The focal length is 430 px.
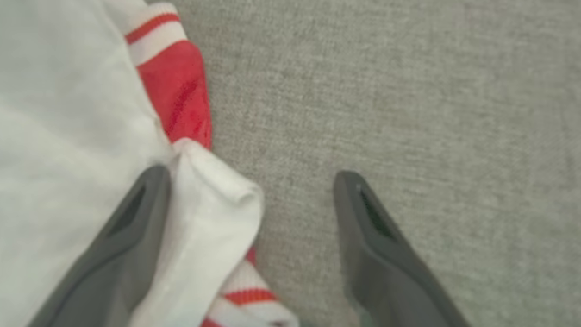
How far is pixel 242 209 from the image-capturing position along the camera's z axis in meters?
0.090

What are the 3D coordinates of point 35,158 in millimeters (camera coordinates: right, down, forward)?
(-62, -1, 97)

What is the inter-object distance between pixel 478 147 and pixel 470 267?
0.029 m

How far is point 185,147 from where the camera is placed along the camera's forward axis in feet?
0.324

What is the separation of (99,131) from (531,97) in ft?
0.361

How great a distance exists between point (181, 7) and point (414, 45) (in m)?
0.069

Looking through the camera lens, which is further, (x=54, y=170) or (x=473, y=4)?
(x=473, y=4)

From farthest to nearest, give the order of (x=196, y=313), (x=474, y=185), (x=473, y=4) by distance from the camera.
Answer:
(x=473, y=4) > (x=474, y=185) > (x=196, y=313)

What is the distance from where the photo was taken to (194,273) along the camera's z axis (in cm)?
8.3

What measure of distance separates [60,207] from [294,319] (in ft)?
0.190

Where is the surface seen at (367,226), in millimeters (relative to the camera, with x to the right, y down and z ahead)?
(15, 13, 87)

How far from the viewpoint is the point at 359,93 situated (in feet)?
0.365

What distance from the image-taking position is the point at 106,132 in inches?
3.99

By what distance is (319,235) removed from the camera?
0.313 ft

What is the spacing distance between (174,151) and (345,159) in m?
0.041

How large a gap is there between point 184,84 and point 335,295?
0.210 ft

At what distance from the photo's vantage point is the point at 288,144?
0.105 metres

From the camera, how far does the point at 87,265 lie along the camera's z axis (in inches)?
2.82

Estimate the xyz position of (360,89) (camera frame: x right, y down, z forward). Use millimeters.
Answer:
(18, -20, 112)

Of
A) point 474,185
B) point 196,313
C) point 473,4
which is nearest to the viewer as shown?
point 196,313

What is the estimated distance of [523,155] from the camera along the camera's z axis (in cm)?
10.4

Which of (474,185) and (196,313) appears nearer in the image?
(196,313)

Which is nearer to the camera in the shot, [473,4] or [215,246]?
[215,246]
